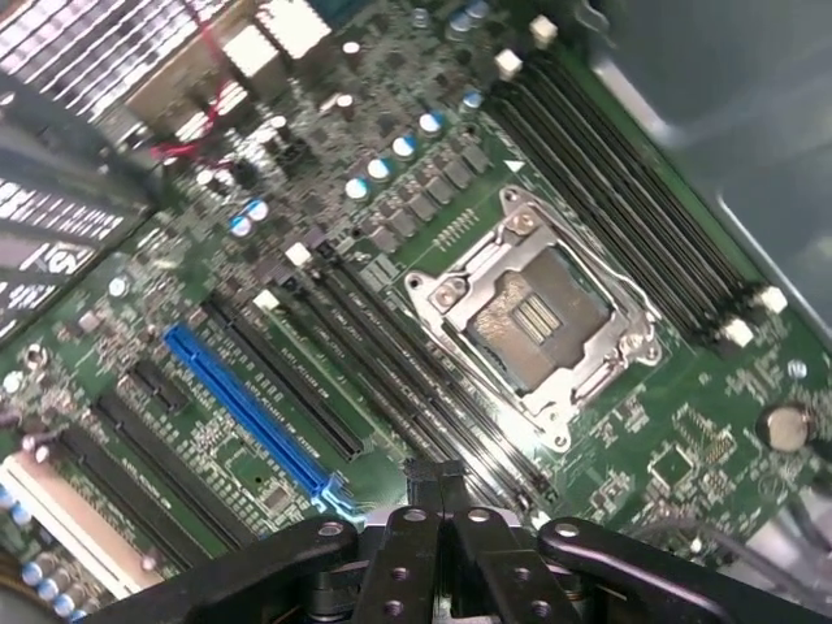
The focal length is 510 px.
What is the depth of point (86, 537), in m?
0.20
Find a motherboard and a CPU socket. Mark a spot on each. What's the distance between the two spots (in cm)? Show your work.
Motherboard: at (425, 250), depth ~ 22.0 cm
CPU socket: at (529, 308), depth ~ 22.0 cm
Difference in the image plane ~ 5.1 cm
Depth difference = 22.0 - 22.0 = 0.0 cm
Distance = sqrt(difference in the image plane**2 + depth difference**2) = sqrt(5.1**2 + 0.0**2) = 5.1 cm
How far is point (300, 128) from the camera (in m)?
0.22
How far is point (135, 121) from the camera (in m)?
0.19
